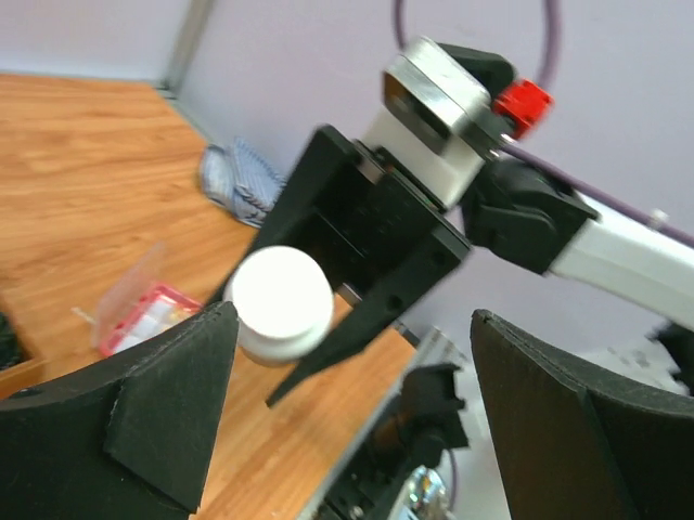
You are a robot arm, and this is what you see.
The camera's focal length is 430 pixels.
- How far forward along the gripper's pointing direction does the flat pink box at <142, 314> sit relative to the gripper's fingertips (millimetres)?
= 166
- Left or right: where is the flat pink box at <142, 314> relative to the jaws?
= left
